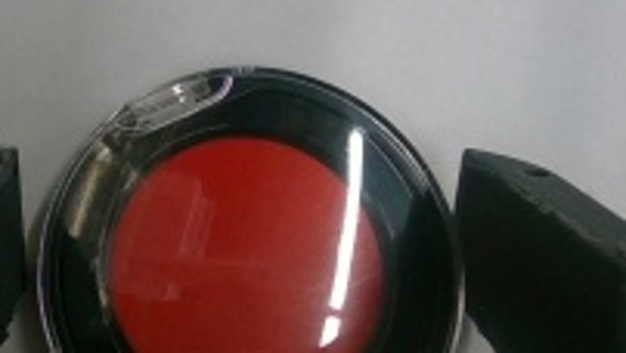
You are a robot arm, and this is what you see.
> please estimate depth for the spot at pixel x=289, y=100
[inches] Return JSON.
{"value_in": 3.7}
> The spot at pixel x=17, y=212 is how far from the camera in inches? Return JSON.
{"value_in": 3.4}
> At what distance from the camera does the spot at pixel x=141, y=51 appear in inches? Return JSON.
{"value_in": 4.6}
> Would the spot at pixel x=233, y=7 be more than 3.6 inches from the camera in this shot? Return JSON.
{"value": true}
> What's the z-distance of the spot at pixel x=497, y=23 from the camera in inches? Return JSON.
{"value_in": 5.1}
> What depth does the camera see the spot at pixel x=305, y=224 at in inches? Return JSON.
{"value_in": 4.1}
